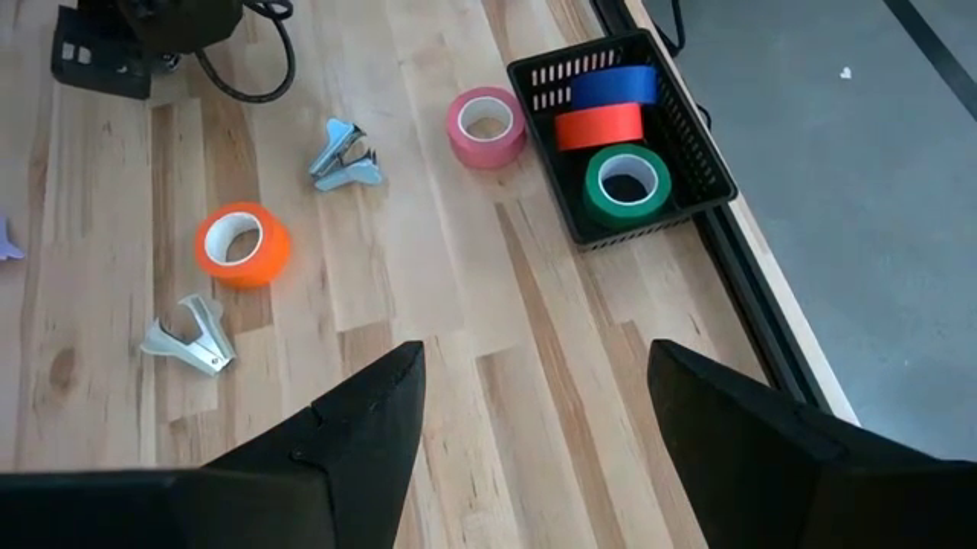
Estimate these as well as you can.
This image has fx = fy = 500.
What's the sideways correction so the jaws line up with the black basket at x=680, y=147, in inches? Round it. right 5 in
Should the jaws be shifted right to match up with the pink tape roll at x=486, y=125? no
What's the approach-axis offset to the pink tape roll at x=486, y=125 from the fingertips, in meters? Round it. ~0.33 m
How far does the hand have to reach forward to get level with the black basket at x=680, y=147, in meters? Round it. ~0.27 m
